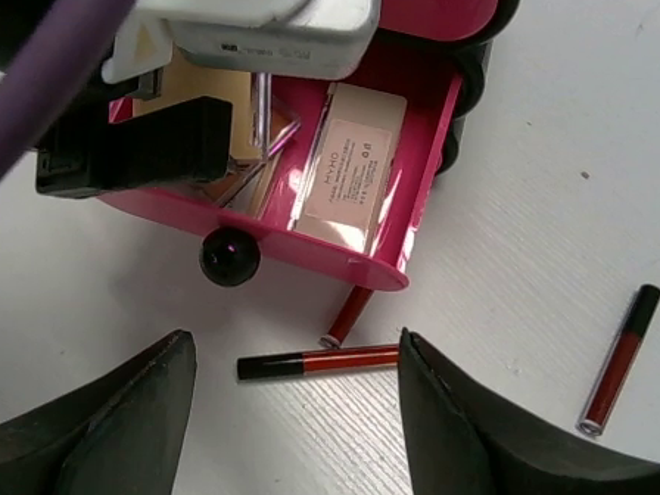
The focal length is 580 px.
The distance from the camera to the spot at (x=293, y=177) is 0.321 meters.
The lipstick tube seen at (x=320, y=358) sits 0.335 meters from the camera.
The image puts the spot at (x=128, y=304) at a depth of 0.355 meters.
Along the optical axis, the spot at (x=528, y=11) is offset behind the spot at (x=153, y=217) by 0.173 meters.
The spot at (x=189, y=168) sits 0.160 meters from the camera.
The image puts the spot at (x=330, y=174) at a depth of 0.316 meters.
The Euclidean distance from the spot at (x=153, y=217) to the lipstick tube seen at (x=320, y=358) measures 0.123 meters.
